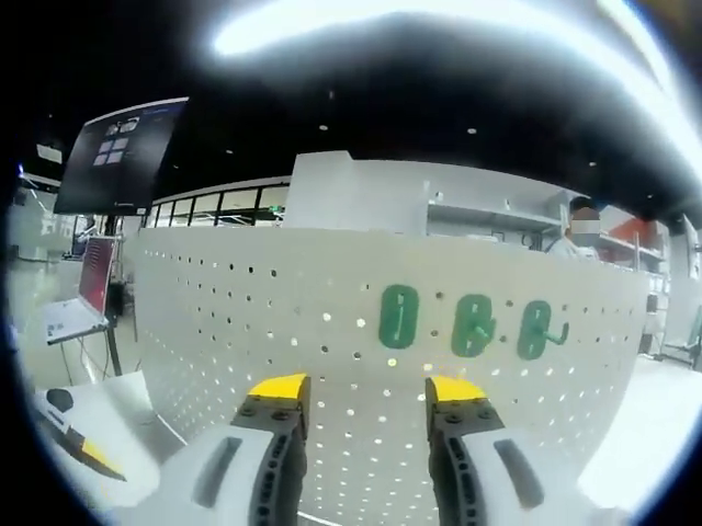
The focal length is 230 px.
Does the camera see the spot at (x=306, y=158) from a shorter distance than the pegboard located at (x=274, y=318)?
no
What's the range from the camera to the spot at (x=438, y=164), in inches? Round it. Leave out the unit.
99
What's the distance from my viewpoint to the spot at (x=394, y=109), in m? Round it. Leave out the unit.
1.92
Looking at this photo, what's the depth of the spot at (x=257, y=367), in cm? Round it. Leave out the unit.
18
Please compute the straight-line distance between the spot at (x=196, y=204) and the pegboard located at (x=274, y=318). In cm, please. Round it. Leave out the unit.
561
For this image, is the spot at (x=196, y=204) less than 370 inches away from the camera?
yes
